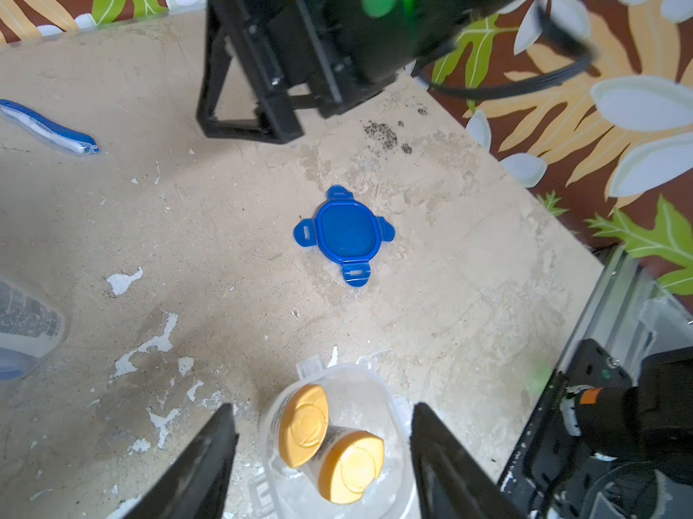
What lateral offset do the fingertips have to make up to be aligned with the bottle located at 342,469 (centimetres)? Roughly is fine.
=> right by 1
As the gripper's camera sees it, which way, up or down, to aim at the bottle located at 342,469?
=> down
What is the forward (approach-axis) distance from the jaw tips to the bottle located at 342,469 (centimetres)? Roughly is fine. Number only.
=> 3
